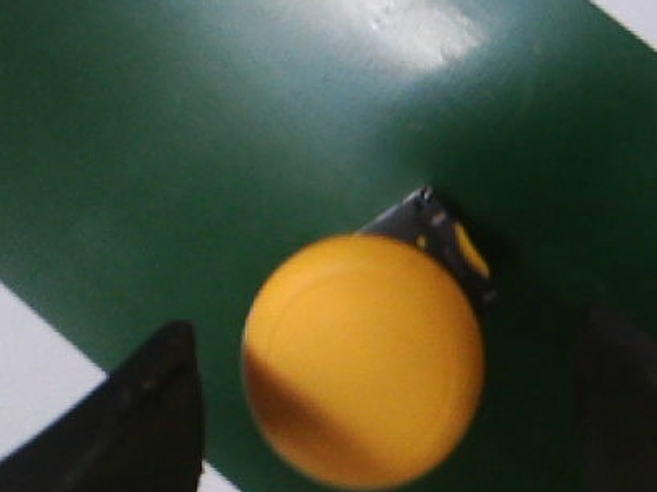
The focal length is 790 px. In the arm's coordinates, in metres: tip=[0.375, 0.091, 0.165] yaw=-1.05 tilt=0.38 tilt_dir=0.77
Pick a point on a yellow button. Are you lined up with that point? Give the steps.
Yellow button: pixel (362, 342)
Spot straight below the gripper: (396, 374)
Offset right in the picture ≈ -0.004 m
Offset up in the picture ≈ 0.006 m
Picture right, in the arm's axes = (cos(yaw), sin(yaw)) = (cos(-1.05), sin(-1.05)) = (0.498, -0.867)
Picture up, in the arm's axes = (-sin(yaw), cos(yaw)) = (0.867, 0.498)
Move = offset right × picture right + offset up × picture up = -0.004 × (0.498, -0.867) + 0.006 × (0.867, 0.498) = (0.003, 0.006) m
New position = tip + move = (0.375, 0.091) + (0.003, 0.006) = (0.378, 0.097) m
Length of the move = √(0.003² + 0.006²) = 0.007 m
Lined up (within 0.02 m)? 0.007 < 0.02, so yes
